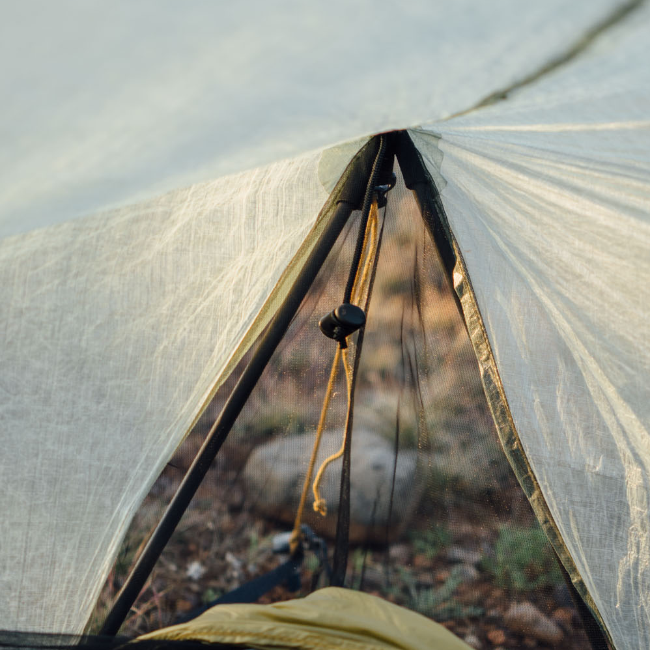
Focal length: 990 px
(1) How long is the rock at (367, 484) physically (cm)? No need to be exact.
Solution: approximately 15 cm
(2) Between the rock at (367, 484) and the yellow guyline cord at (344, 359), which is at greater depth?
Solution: the rock
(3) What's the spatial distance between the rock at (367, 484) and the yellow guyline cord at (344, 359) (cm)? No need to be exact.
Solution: approximately 15 cm
